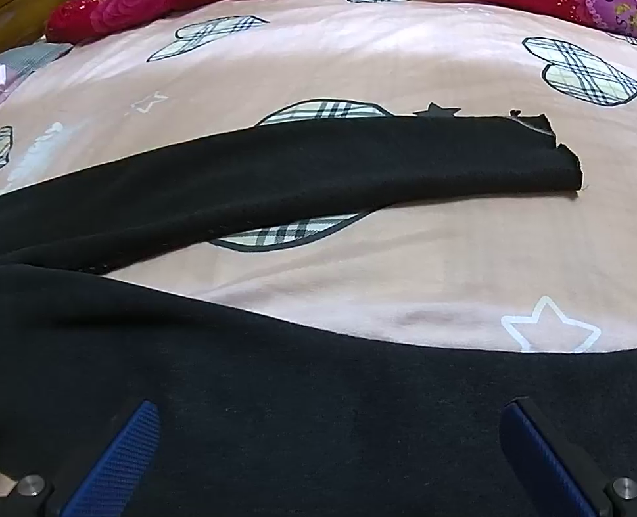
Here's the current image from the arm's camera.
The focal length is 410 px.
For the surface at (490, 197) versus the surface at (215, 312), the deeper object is the surface at (490, 197).
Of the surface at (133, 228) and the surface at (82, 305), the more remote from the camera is the surface at (133, 228).
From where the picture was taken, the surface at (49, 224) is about 0.33 meters away.
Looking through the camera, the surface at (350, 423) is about 0.18 meters away.
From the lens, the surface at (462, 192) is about 0.29 meters away.
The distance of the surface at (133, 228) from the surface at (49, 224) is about 0.13 meters.
